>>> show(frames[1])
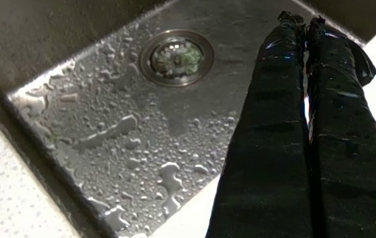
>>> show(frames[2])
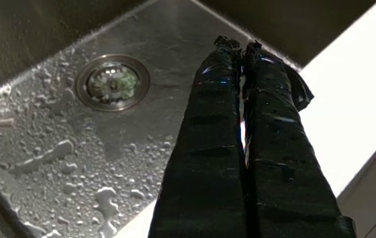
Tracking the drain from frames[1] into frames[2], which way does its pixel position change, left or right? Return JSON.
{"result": "left"}
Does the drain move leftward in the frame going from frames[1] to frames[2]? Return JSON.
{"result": "yes"}
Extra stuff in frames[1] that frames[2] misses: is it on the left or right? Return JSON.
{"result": "left"}
